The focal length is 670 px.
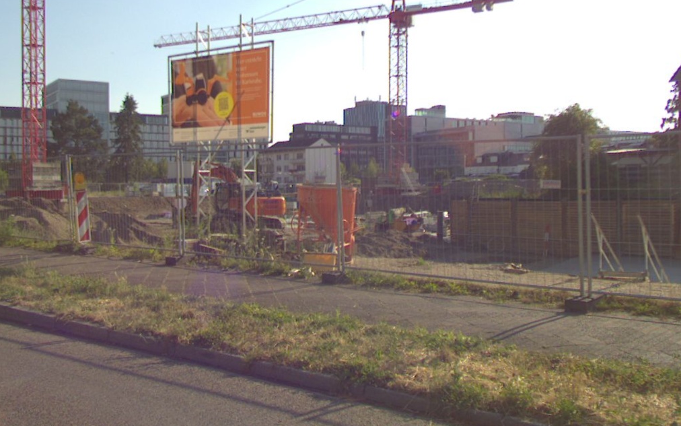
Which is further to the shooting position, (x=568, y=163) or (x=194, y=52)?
(x=568, y=163)

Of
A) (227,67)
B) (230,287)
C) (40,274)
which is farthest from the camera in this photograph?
(227,67)

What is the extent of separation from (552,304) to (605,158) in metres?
38.2

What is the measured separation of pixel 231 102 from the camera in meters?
14.6

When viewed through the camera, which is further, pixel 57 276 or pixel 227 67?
pixel 227 67

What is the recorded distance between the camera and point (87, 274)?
9935 millimetres

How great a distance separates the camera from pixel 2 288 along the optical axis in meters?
8.96

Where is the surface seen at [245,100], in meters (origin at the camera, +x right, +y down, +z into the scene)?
(-2.09, -2.38, 14.39)

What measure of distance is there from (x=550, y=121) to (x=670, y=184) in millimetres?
7792

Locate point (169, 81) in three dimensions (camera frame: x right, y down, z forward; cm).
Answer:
(-410, -303, 1555)

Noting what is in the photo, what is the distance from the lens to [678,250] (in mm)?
39330

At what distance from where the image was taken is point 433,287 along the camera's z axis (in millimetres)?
9299

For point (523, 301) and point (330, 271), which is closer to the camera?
point (523, 301)

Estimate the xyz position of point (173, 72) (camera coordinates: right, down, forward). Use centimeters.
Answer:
(-397, -323, 1541)

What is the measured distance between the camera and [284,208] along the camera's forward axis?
143 ft

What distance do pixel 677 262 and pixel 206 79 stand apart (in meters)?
30.8

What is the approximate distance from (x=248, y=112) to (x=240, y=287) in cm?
596

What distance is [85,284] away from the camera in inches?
353

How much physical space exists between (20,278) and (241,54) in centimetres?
690

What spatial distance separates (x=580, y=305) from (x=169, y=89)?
35.7ft

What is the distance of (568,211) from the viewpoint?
4231cm

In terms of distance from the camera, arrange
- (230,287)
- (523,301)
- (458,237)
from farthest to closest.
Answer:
(458,237)
(230,287)
(523,301)

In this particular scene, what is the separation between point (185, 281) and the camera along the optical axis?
972 cm
